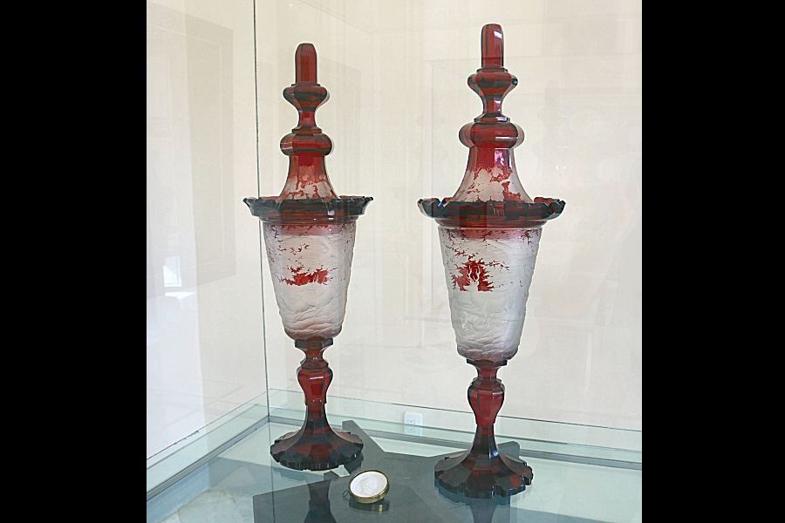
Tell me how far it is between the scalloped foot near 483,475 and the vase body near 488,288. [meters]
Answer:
0.25 metres.
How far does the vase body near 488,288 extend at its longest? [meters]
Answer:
0.17 metres.
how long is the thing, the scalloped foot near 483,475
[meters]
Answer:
0.13 metres.
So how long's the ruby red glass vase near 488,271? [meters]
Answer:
0.61 metres.
